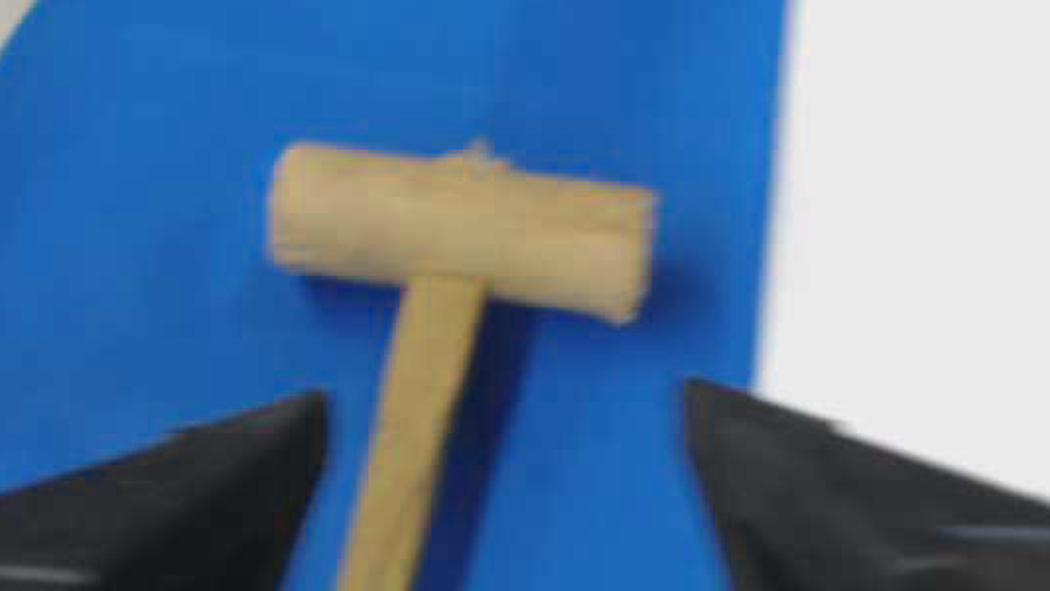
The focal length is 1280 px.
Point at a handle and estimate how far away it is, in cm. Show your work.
Location: (436, 328)
Opposite edges: (355, 520), (424, 537)
Apparent size = sqrt((424 - 355)**2 + (537 - 520)**2) = 71 px
True size ~ 1.9 cm
Depth = focal length * true size / apparent size = 1280 * 1.9 / 71 = 34.3 cm
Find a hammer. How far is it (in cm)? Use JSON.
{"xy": [461, 229], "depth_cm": 37.8}
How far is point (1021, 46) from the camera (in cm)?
47.2
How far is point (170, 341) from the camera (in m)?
0.410
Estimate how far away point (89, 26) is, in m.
0.504
